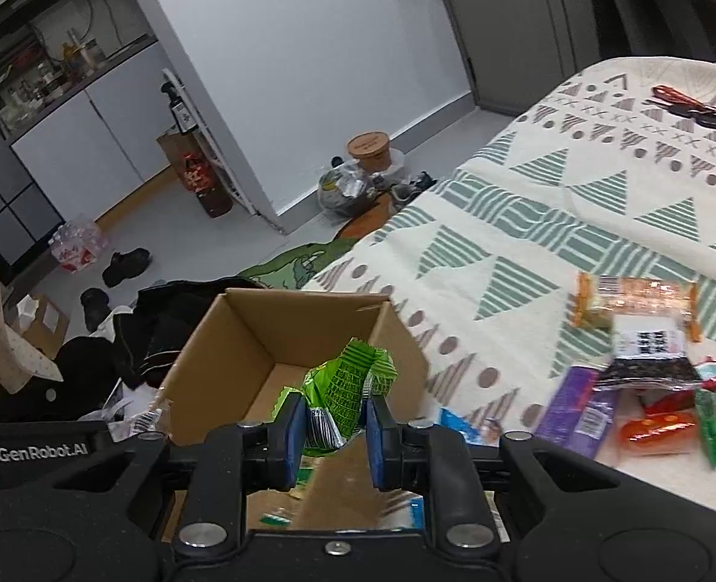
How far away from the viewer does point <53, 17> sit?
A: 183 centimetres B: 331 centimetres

A: 183 centimetres

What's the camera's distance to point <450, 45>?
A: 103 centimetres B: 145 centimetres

B: 145 centimetres

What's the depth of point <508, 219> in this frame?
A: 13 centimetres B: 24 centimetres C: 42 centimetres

C: 42 centimetres

